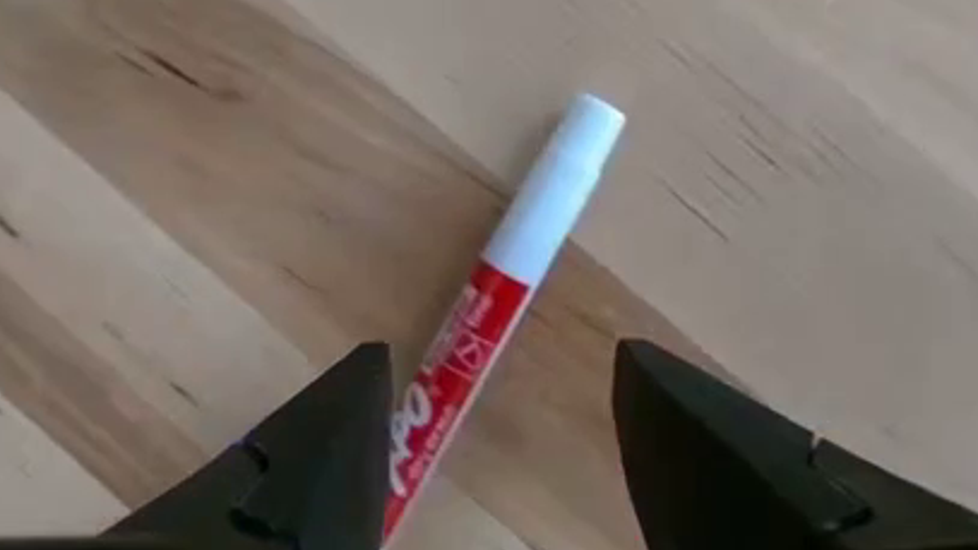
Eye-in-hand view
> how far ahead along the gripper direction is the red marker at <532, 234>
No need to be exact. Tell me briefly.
About 2 cm.
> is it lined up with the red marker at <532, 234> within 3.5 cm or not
Yes.
